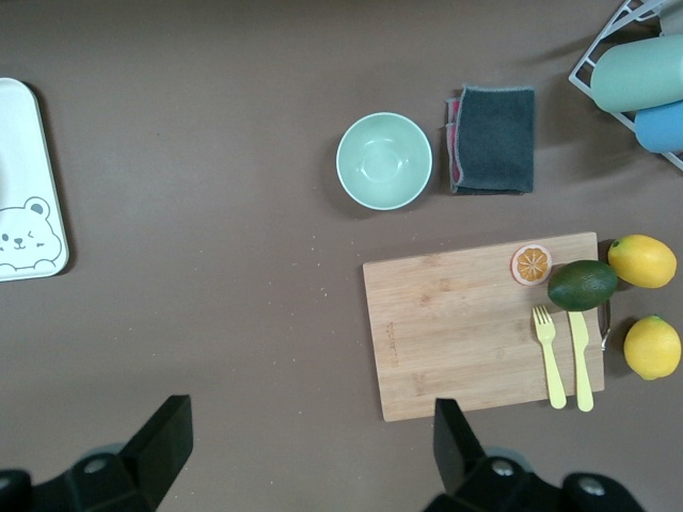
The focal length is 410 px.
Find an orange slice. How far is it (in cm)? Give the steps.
Location: (531, 261)
Edge pixels: (511, 265), (552, 265)
Apparent size = 552 - 511 = 41 px
True size: about 5.7 cm
Distance from the camera = focal length * true size / apparent size = 410 * 5.7 / 41 = 57.0 cm
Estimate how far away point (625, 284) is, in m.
0.593
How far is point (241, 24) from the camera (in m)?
0.542
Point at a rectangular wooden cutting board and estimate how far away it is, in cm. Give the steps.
Location: (454, 335)
Edge pixels: (478, 248), (500, 405)
Apparent size = sqrt((500 - 478)^2 + (405 - 248)^2) = 159 px
True size: about 23.7 cm
Distance from the camera = focal length * true size / apparent size = 410 * 23.7 / 159 = 61.1 cm
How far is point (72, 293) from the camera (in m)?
0.588
